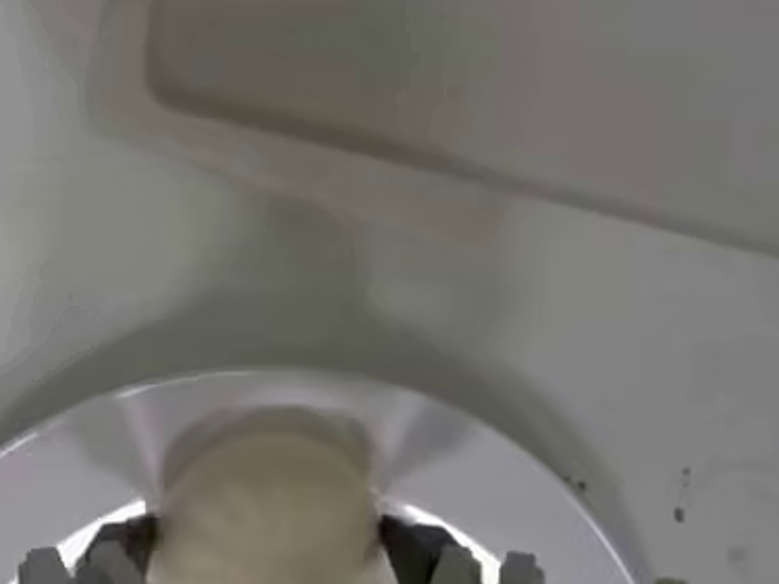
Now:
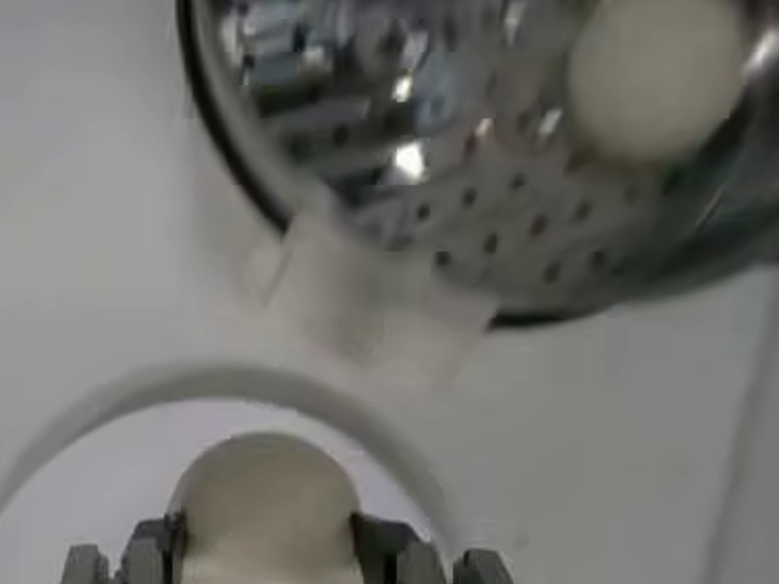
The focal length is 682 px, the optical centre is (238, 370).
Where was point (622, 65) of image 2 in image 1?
out of view
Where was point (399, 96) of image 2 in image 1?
out of view
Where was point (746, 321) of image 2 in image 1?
out of view
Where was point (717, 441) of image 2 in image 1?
out of view
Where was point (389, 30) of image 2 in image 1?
out of view
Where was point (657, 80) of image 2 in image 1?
out of view
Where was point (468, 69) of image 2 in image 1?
out of view
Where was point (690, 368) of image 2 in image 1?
out of view
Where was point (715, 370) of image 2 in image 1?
out of view
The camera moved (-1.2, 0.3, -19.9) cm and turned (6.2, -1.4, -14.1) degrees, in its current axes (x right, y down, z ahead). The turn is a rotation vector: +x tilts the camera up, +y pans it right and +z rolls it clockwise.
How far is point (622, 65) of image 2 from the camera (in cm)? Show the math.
In image 1: out of view, so can't triangulate
Estimated depth ~ 29.2 cm
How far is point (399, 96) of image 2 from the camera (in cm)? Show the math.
In image 1: out of view, so can't triangulate
Estimated depth ~ 31.3 cm
